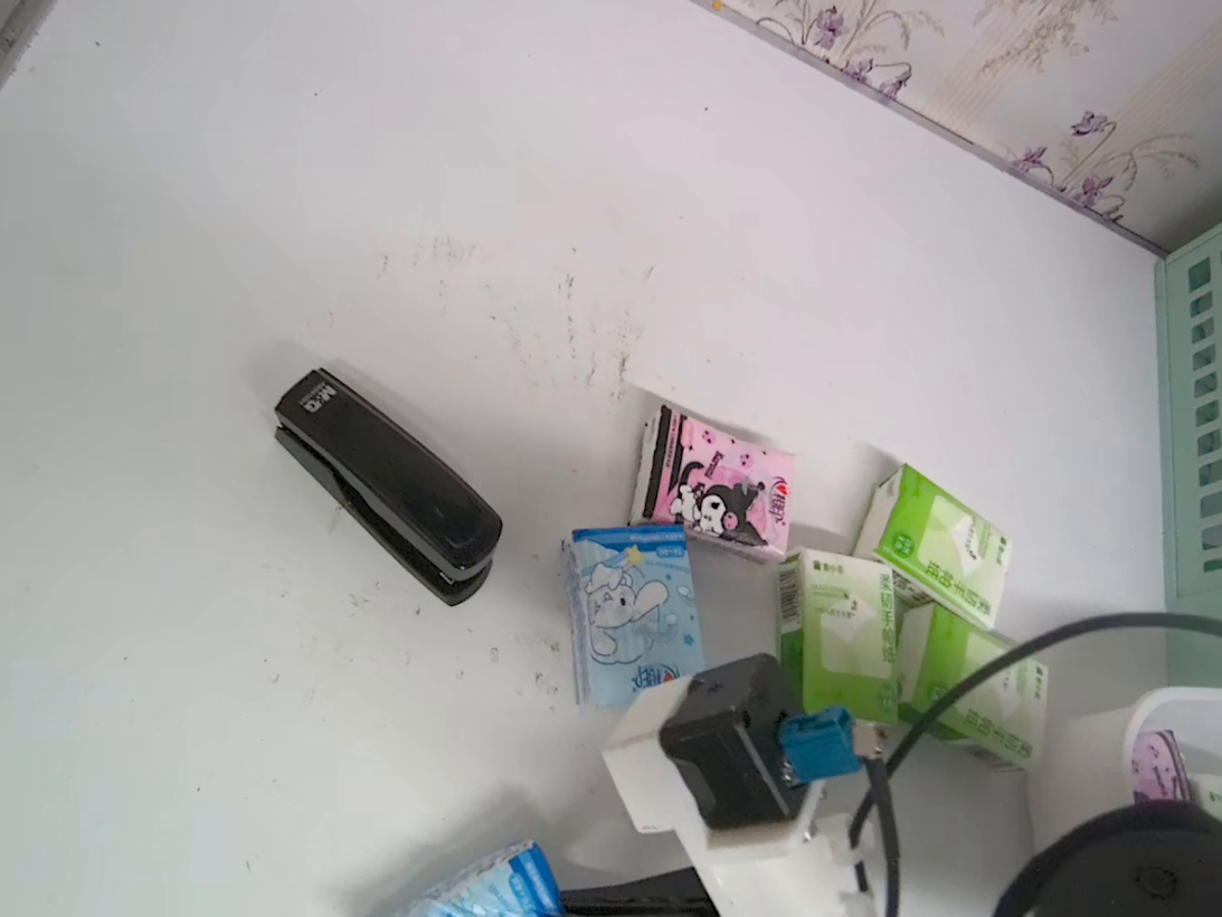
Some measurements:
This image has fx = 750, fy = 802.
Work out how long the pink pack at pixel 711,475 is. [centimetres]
Best guess, 7.4 cm.
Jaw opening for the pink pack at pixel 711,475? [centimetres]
About 5.1 cm.
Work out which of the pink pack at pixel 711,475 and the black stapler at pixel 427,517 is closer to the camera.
The black stapler is the nearer one.
